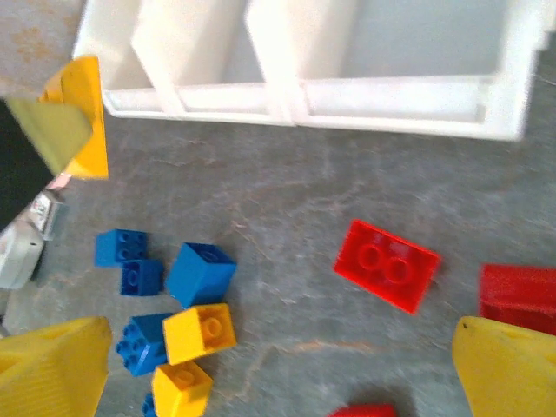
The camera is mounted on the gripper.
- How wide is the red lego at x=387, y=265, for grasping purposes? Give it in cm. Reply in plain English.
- Edge to edge, the red lego at x=387, y=265 spans 3.2 centimeters.
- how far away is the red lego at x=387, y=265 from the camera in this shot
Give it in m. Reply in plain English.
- The distance between the lens and the red lego at x=387, y=265 is 0.173 meters.
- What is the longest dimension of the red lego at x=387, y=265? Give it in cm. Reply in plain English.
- Based on the photo, the length of the red lego at x=387, y=265 is estimated at 4.8 centimeters.
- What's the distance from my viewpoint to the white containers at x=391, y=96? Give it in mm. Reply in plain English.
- The estimated depth of the white containers at x=391, y=96 from the camera is 167 millimeters.
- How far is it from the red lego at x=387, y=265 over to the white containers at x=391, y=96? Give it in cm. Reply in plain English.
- From the red lego at x=387, y=265 to the white containers at x=391, y=96 it is 8.4 centimeters.
